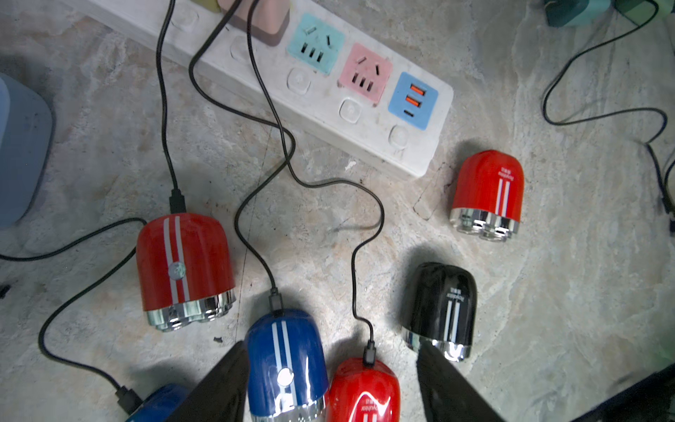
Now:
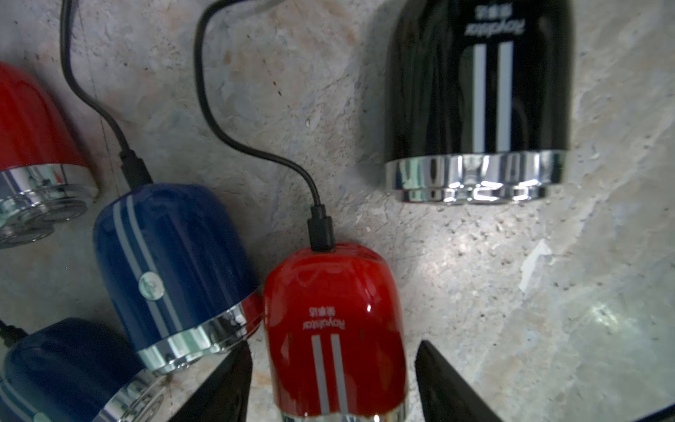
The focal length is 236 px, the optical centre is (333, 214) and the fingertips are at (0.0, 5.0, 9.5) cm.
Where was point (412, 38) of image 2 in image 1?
[426, 284]
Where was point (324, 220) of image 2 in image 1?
[373, 350]
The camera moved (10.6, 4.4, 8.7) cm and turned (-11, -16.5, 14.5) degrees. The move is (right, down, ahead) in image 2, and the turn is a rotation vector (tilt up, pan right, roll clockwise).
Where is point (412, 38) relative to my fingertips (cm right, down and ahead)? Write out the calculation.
Same point in image 1: (426, 284)
Lens distortion: small, but non-square pixels can throw off triangulation
Depth ~ 7.5 cm
Right of the camera ~ 2.6 cm
Down from the camera ~ -5.3 cm
From the fingertips = (right, down, depth) - fingertips = (2.6, -5.3, 7.5) - (0.0, 5.0, 9.5) = (2.6, -10.3, -2.0) cm
Between the fingers? no
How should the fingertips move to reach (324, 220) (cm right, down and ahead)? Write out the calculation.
Same point in image 1: (373, 350)
Lens distortion: small
With the camera's turn undone = (373, 350) rotated by (11, 16.5, -14.5) degrees = (471, 284)
Parallax in x = 471 - 324 = 147 px
Pixels from centre = 471 - 333 = 138 px
Depth = (focal length * move right - pixels from centre * move ahead) / parallax = (236 * 10.6 - 138 * 8.7) / 147 = (2501.6 - 1200.6) / 147 = 1301 / 147 = 8.9 cm
Right of the camera = (x - centre x) * depth / focal length = (324 - 333) * 8.9 / 236 = -0.3 cm
Down from the camera = (y - centre y) * depth / focal length = (220 - 214) * 8.9 / 236 = 0.2 cm
From the fingertips = (right, down, depth) - fingertips = (-0.3, 0.2, 8.9) - (0.0, 5.0, 9.5) = (-0.3, -4.8, -0.6) cm
Between the fingers? no
